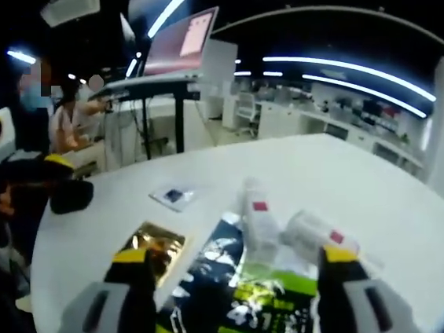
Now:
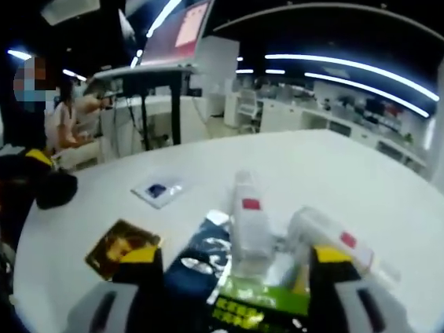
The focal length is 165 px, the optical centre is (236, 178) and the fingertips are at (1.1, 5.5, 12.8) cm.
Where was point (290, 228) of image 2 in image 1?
[288, 228]
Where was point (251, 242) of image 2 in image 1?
[262, 236]
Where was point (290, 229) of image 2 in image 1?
[288, 229]
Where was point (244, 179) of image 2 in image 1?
[252, 185]
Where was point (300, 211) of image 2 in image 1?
[296, 216]
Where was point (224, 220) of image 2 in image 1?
[237, 220]
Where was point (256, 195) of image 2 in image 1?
[263, 199]
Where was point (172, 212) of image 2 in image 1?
[191, 214]
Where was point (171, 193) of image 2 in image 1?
[187, 198]
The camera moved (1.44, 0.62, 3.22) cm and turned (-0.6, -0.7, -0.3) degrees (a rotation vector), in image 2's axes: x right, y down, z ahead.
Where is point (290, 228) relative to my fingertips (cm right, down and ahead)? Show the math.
Match in image 1: (288, 228)
Lens distortion: small
Corrected for the turn = (288, 228) rotated by (0.6, 0.7, 0.3) degrees = (290, 227)
Parallax in y = 227 − 228 = -1 px, too small to triangulate
Depth ≈ 13.6 cm
Right of the camera ≈ 4.8 cm
Down from the camera ≈ 4.4 cm
Offset = (right, down, depth) − fingertips = (4.8, 4.4, 13.6) − (1.1, 5.5, 12.8) = (3.7, -1.1, 0.8) cm
Is that point where the fingertips would close? maybe
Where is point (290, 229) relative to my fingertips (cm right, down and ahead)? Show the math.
Match in image 1: (288, 229)
Lens distortion: small
Corrected for the turn = (288, 229) rotated by (0.6, 0.7, 0.3) degrees = (290, 228)
Parallax in y = 228 − 229 = -1 px, too small to triangulate
Depth ≈ 13.6 cm
Right of the camera ≈ 4.8 cm
Down from the camera ≈ 4.6 cm
Offset = (right, down, depth) − fingertips = (4.8, 4.6, 13.6) − (1.1, 5.5, 12.8) = (3.7, -0.9, 0.8) cm
Is that point where the fingertips would close? maybe
